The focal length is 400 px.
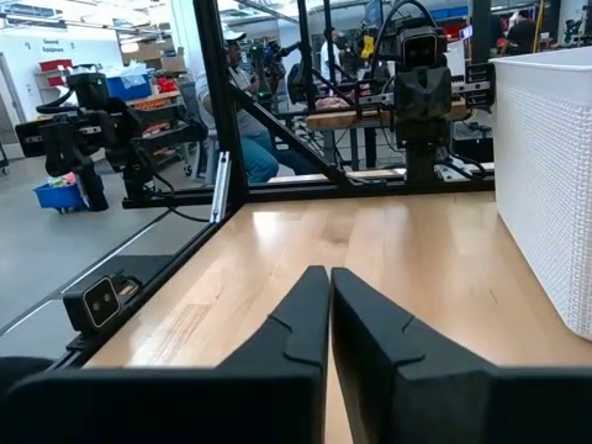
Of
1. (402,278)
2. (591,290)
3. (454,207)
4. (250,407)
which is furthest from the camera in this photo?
(454,207)

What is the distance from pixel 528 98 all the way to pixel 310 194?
40.1 cm

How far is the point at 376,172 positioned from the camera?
787 millimetres

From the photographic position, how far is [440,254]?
0.486 m

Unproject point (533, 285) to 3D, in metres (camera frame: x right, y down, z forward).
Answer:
(0.239, 0.064, 0.404)

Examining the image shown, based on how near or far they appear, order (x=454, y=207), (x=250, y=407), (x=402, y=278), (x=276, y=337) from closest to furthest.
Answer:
(x=250, y=407) < (x=276, y=337) < (x=402, y=278) < (x=454, y=207)

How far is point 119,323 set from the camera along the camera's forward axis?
17.92 inches

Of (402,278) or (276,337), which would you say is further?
(402,278)

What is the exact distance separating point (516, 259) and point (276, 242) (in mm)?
306

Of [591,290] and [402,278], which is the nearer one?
[591,290]

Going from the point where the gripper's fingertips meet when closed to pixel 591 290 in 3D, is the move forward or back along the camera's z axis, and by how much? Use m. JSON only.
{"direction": "forward", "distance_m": 0.214}

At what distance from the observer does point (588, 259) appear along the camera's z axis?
12.40 inches

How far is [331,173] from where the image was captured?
746mm

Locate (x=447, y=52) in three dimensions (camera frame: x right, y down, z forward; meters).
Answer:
(0.214, -0.240, 0.568)

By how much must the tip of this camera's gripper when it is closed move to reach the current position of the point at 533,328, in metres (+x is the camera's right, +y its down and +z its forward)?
(0.196, 0.073, 0.237)

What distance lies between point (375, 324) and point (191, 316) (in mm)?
391

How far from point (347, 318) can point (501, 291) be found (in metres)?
0.376

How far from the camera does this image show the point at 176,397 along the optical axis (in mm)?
34

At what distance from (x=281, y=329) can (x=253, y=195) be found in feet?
2.370

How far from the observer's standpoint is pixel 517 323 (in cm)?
35.5

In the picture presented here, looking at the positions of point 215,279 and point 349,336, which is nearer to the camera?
point 349,336

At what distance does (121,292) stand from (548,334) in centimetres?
46.5

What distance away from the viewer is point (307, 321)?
0.240ft

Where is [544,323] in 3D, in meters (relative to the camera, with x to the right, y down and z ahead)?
(0.218, 0.089, 0.350)

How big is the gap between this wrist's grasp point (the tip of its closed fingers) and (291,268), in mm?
394

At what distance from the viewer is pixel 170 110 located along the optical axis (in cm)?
87.0

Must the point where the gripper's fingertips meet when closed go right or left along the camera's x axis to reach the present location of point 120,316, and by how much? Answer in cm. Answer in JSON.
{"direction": "left", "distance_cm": 21.4}
